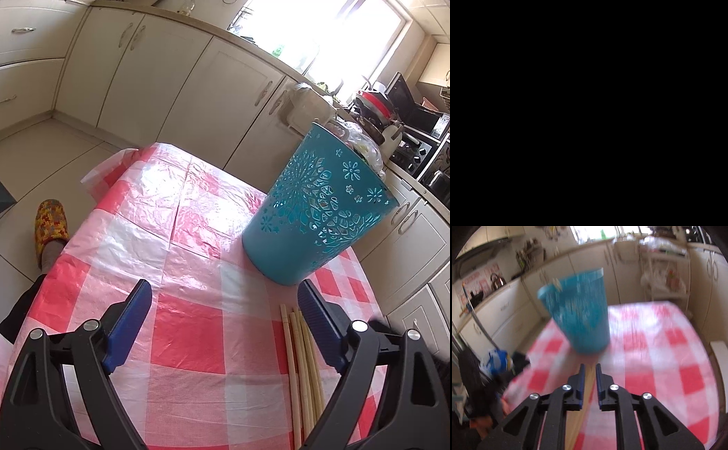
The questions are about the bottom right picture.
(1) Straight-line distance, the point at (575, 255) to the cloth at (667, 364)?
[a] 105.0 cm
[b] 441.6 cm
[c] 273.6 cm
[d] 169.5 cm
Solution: [a]
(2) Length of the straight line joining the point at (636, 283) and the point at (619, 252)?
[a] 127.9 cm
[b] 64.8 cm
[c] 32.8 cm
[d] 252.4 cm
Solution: [c]
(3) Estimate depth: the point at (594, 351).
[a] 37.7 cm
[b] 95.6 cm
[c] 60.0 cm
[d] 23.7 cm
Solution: [d]
